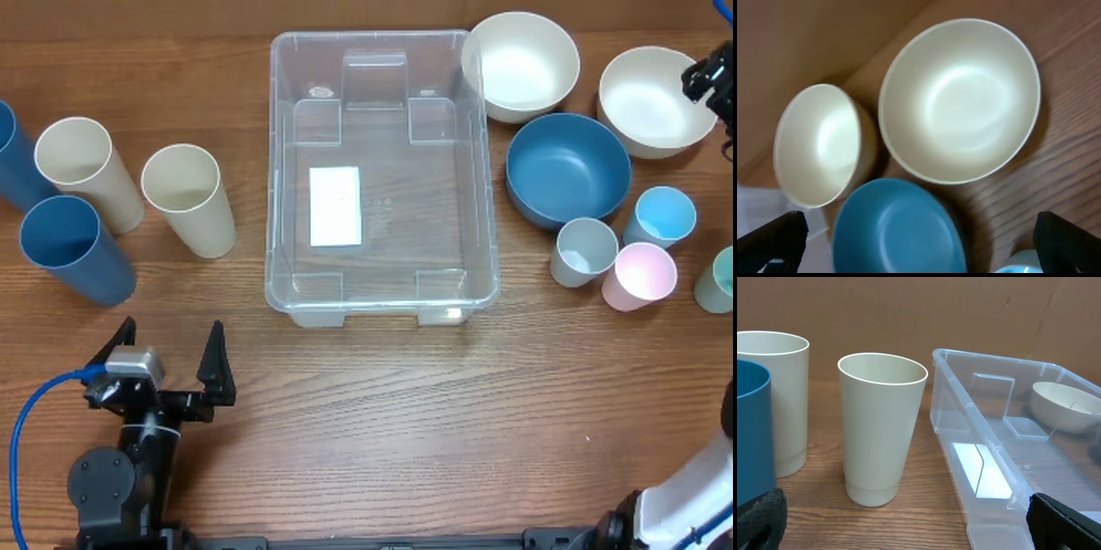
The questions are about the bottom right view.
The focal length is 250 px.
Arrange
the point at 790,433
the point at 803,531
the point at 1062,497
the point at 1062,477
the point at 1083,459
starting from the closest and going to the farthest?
the point at 803,531
the point at 790,433
the point at 1062,497
the point at 1062,477
the point at 1083,459

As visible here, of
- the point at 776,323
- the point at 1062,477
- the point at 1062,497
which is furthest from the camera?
the point at 776,323

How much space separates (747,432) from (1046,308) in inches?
24.77

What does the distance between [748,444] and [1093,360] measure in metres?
0.77

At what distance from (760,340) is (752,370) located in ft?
0.35

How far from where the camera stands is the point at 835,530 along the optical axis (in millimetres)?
261

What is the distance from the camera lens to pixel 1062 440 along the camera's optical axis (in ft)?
1.62

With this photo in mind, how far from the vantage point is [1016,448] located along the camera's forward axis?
18.11 inches

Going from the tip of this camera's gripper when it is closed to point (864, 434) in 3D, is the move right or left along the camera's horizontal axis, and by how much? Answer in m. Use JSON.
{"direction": "left", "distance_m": 0.048}

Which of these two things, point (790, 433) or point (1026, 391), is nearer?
point (790, 433)

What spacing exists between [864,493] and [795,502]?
8.2cm

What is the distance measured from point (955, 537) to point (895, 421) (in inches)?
6.14

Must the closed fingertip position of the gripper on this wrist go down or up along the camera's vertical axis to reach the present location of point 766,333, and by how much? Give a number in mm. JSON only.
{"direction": "up", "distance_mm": 135}

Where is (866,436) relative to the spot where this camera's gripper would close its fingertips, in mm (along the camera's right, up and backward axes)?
(-47, 11, -145)

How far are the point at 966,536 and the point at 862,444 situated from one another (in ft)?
0.53

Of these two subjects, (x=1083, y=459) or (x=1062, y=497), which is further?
(x=1083, y=459)

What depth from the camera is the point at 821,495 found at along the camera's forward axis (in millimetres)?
298

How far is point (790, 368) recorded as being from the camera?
0.25 meters

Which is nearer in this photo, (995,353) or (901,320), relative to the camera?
(901,320)

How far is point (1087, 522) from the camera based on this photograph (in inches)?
2.79

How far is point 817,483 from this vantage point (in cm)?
31.4

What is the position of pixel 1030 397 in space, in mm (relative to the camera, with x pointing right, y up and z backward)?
(245, 34, -551)

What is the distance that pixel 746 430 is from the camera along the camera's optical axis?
17.7cm

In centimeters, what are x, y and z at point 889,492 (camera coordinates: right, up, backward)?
(-3.7, -9.6, -29.6)

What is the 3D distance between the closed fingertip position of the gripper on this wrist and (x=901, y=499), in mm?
234

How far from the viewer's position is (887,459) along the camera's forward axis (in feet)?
0.85

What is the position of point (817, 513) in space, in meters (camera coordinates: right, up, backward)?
(-0.117, -0.114, -0.275)
